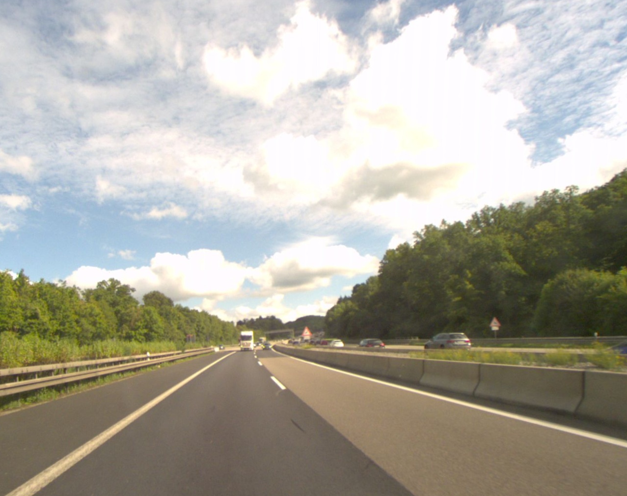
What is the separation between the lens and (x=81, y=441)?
712cm

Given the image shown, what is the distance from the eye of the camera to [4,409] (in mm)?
11083

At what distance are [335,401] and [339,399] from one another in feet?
1.30

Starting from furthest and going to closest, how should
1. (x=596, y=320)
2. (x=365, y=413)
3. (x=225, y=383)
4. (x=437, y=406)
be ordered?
(x=596, y=320), (x=225, y=383), (x=437, y=406), (x=365, y=413)

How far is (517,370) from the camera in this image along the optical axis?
1203cm

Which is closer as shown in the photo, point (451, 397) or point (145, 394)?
point (451, 397)

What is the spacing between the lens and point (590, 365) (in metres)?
12.0

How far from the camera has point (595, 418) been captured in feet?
26.9

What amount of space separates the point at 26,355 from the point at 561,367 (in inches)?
606

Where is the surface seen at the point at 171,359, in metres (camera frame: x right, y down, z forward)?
(-12.98, 9.92, 38.05)

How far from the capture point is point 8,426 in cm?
841

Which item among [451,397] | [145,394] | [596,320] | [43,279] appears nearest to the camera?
[451,397]

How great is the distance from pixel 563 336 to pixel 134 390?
51.2 metres

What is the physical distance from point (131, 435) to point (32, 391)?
6.92 meters

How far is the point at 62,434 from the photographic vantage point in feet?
25.0

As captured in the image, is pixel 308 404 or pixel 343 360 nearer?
pixel 308 404

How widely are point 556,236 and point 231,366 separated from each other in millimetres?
73410

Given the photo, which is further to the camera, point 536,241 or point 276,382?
point 536,241

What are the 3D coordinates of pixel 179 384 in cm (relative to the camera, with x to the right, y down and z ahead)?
(-580, 575, 1785)

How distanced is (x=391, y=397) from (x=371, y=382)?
16.4 feet

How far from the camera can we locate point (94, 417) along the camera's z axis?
966cm

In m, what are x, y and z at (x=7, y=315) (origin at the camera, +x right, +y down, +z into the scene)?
(-32.18, 6.63, 41.96)

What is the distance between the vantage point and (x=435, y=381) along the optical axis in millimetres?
14404
